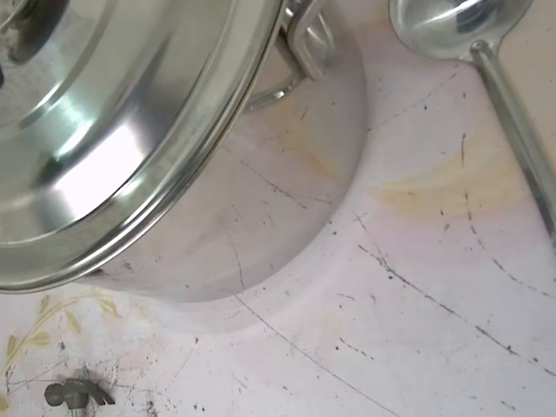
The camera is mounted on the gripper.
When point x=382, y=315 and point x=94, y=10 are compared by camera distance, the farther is point x=382, y=315.
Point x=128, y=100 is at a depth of 17.8 centimetres.
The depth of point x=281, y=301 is 32.6 centimetres.
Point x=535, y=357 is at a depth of 27.4 centimetres.
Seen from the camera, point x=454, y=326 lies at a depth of 28.9 centimetres.
